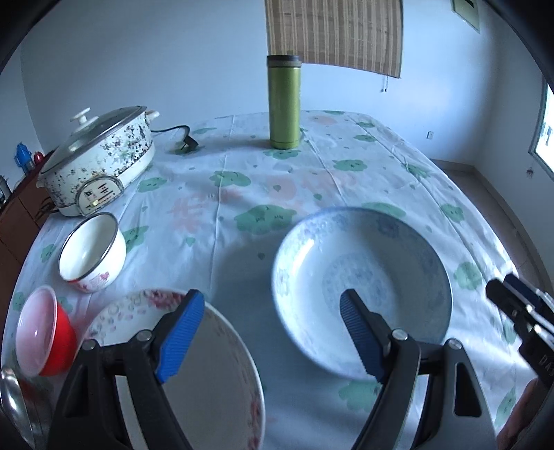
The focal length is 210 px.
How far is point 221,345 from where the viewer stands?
0.451 feet

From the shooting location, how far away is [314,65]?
1224 mm

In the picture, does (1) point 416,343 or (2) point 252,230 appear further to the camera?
(2) point 252,230

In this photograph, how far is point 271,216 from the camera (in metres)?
0.254

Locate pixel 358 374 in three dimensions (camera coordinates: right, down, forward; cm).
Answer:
(6.2, 9.7, 11.8)

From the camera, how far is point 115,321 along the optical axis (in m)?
0.142

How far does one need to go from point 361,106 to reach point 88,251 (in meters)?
2.015

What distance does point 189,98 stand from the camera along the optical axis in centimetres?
132.5

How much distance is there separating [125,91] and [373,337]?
2.048 meters

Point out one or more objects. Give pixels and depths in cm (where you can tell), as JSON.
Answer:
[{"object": "red bowl", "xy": [43, 332]}, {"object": "blue-patterned white bowl", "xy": [362, 294]}, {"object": "table", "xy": [346, 179], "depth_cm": 30.6}, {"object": "white enamel bowl", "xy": [91, 252], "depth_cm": 21.9}, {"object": "lidded electric pot", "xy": [99, 161], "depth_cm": 24.6}, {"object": "floral-rimmed plate", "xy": [221, 363], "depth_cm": 13.3}]

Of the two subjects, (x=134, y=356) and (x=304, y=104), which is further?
(x=304, y=104)

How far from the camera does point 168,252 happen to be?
0.226 metres

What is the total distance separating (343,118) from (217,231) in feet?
1.716

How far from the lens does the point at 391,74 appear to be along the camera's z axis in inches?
47.83

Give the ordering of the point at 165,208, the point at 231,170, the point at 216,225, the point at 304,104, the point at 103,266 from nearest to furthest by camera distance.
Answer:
the point at 103,266 < the point at 216,225 < the point at 165,208 < the point at 231,170 < the point at 304,104

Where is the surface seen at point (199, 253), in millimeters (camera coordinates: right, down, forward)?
(-78, 18, 224)

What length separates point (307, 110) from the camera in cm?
56.9

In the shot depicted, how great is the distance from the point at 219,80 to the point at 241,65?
0.204 meters
